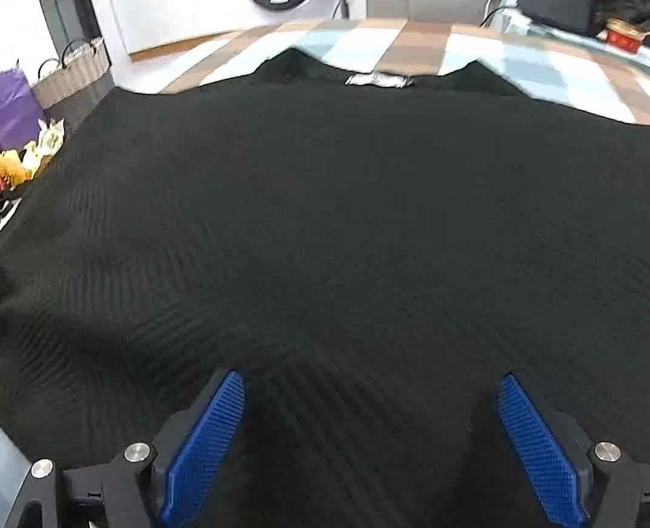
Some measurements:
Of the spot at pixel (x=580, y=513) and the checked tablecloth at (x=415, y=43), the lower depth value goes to the spot at pixel (x=580, y=513).
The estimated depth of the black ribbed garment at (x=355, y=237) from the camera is 17.2 cm.
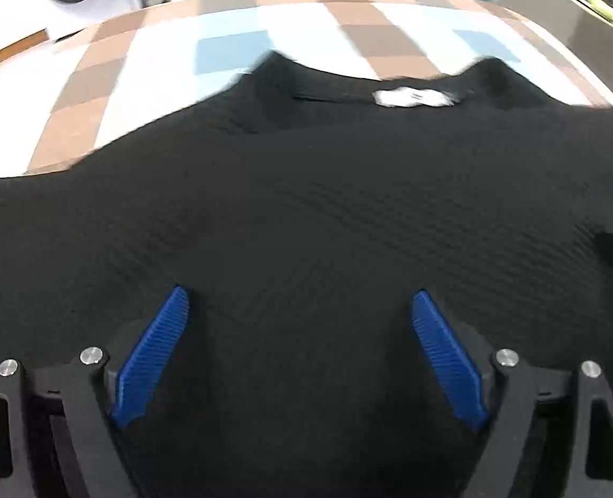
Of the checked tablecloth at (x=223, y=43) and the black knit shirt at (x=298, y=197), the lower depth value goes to the black knit shirt.
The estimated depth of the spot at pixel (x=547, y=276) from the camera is 11.7 cm.
